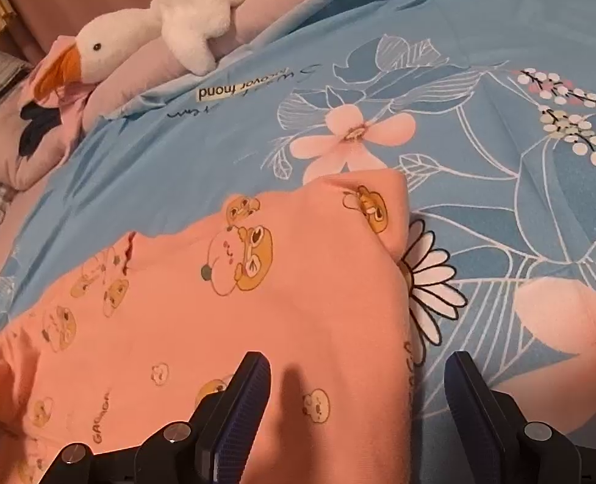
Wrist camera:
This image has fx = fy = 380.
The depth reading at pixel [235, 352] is 15.2 cm.
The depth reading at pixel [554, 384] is 9.5 cm.
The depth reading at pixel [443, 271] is 14.4 cm.
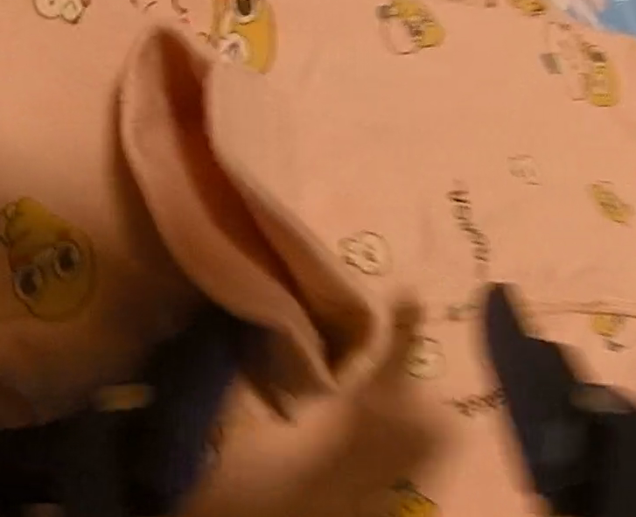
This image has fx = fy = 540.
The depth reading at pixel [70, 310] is 9.8 cm.
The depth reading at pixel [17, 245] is 9.3 cm.
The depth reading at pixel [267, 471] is 12.3 cm.
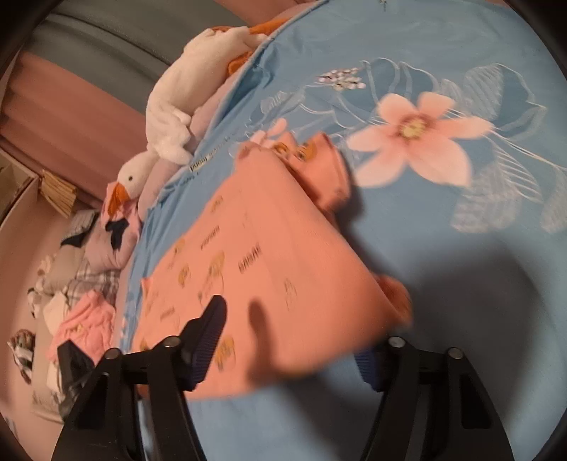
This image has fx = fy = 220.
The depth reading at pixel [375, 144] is 13.7 cm.
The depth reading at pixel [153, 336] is 21.7 cm.
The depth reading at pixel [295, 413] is 9.8 cm.
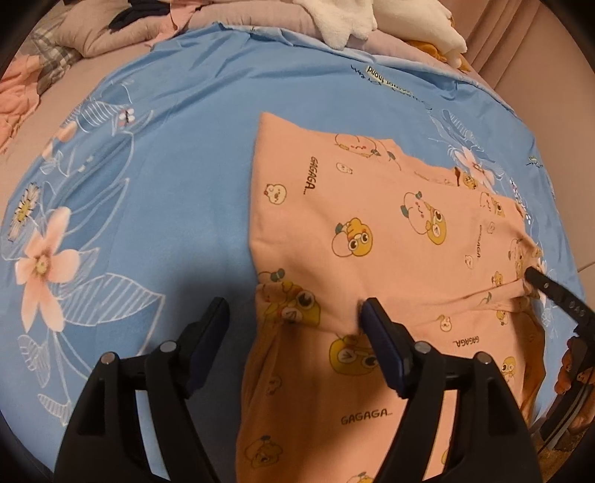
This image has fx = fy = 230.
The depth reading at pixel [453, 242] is 16.0 cm.
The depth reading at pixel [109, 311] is 9.9 cm.
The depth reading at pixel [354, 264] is 12.7 cm.
